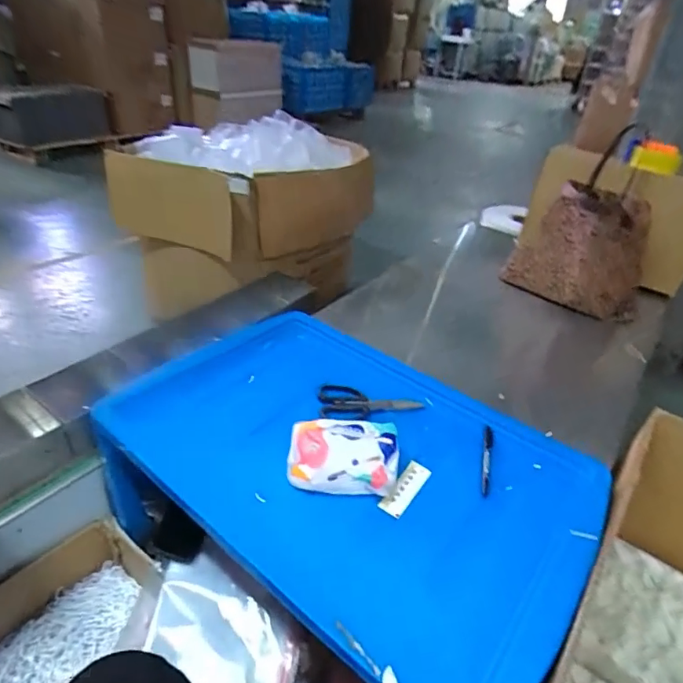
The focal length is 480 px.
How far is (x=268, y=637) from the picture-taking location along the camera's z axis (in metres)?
0.67

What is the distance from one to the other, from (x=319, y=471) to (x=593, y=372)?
0.99 metres

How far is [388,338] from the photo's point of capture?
142.1 cm

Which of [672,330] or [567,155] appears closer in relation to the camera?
[567,155]

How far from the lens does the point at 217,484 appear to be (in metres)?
0.74

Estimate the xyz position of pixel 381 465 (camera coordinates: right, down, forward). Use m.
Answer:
(0.051, 0.158, 0.606)

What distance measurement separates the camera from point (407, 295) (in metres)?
1.42

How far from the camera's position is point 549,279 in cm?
117.6

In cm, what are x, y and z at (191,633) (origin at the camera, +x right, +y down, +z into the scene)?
(-21.5, 41.6, 68.1)

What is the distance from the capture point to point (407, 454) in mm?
701

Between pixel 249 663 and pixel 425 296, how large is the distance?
3.358ft

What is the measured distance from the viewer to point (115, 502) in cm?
78.8

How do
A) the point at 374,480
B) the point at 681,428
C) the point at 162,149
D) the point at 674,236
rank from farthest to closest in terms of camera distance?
the point at 162,149 → the point at 674,236 → the point at 681,428 → the point at 374,480

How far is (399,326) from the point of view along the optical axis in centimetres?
144.3

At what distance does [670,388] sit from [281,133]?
5.913ft

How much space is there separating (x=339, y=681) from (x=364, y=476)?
345mm

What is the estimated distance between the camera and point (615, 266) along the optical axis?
3.539 ft

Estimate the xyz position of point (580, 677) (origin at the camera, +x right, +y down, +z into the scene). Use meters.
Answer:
(0.383, 0.539, 0.764)

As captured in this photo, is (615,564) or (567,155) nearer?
(615,564)

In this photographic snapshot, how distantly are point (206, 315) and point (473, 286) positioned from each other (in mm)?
749

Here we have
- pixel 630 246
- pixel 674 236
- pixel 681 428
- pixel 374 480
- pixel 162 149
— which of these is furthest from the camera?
pixel 162 149

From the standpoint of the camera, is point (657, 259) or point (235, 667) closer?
point (235, 667)

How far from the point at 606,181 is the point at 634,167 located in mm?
97
